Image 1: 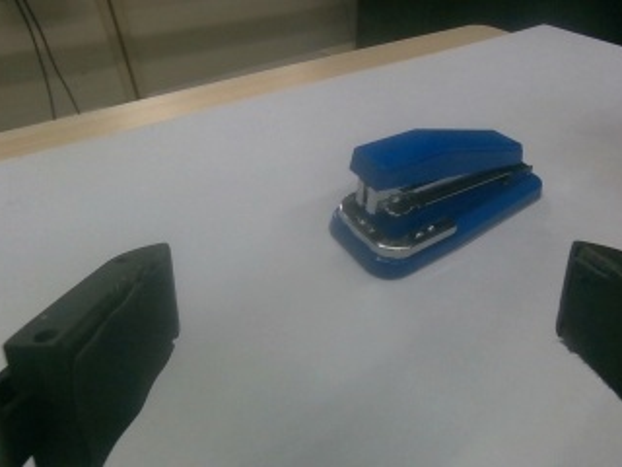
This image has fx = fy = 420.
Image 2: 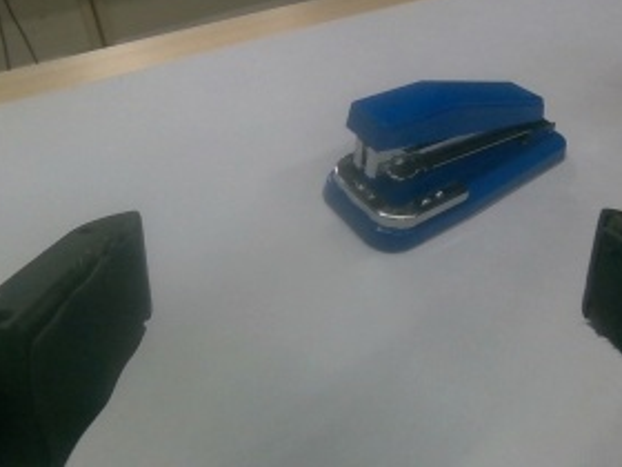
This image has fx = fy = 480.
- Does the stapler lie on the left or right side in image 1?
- right
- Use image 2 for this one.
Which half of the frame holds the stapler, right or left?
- right
